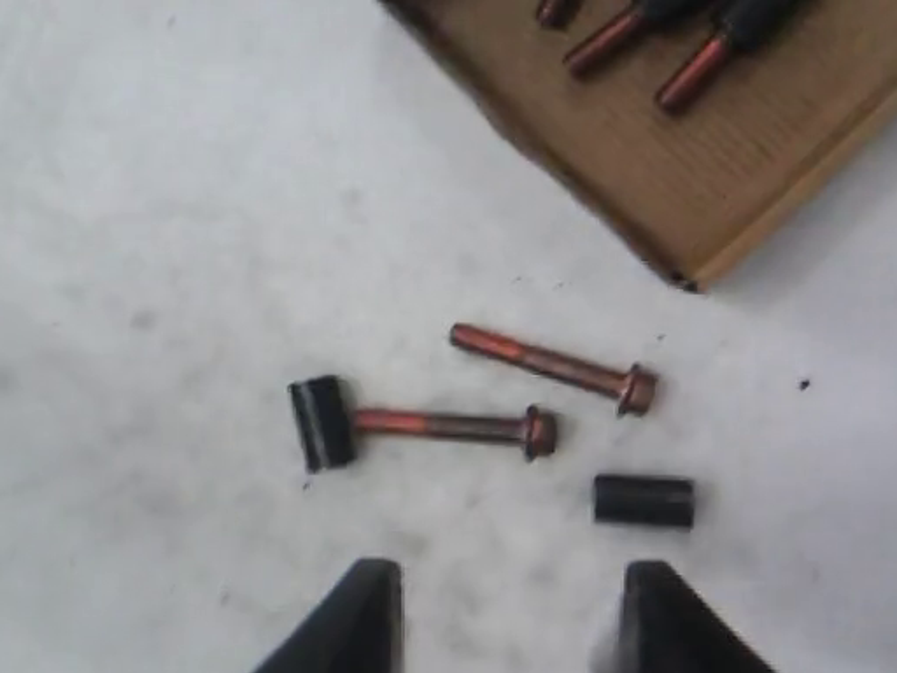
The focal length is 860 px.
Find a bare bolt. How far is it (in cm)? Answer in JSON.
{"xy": [550, 365], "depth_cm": 29.8}
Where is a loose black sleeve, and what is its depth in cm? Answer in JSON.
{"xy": [642, 500], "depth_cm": 29.1}
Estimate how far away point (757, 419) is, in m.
0.30
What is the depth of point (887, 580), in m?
0.30
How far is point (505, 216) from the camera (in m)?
0.31
